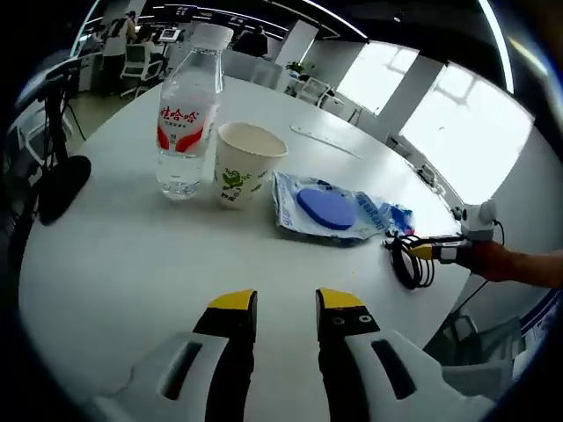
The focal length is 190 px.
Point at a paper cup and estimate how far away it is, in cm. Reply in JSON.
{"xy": [243, 164], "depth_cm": 16.3}
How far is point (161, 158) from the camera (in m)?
0.14
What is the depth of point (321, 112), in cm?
91.2
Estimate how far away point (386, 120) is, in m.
2.68
